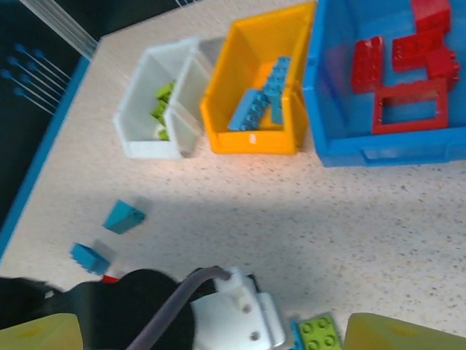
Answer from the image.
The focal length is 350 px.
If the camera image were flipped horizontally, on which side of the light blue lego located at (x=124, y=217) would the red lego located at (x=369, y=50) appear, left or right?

Left

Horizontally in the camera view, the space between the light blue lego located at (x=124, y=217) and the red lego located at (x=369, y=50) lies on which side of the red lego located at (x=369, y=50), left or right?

Left

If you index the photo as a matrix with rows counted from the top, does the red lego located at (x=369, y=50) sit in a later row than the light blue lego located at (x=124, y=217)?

No

